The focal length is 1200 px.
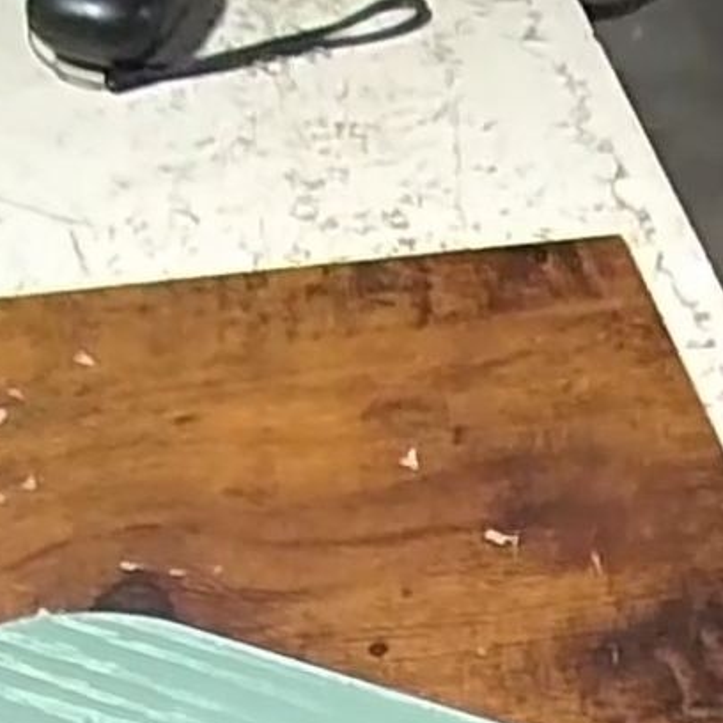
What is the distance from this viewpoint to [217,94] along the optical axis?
420 millimetres

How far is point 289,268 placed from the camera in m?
0.363

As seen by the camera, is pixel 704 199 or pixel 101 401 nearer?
pixel 101 401

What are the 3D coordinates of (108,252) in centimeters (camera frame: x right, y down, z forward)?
(-7.7, -3.3, 36.8)

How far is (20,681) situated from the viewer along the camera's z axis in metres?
0.261

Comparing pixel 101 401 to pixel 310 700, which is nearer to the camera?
pixel 310 700

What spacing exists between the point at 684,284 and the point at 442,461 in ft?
0.348

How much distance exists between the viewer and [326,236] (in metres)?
0.378

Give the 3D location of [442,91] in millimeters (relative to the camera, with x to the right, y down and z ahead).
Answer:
(29, -96, 427)

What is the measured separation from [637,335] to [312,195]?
11.4 cm

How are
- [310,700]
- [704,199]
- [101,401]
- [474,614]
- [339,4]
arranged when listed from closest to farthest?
[310,700], [474,614], [101,401], [339,4], [704,199]

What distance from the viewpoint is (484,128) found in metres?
0.414

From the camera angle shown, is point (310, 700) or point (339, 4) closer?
point (310, 700)

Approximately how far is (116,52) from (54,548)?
0.191 meters

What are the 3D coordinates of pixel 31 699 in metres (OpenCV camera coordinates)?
(-0.070, 0.072, 0.259)

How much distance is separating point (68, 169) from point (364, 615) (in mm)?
186

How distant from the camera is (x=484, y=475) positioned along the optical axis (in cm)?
31.9

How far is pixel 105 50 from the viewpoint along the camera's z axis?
1.359ft

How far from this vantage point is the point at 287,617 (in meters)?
0.290

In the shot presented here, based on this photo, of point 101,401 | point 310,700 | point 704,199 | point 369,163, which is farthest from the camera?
point 704,199

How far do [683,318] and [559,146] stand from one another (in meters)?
0.084

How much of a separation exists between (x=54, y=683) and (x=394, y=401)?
11.9cm

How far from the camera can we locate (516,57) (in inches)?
17.57
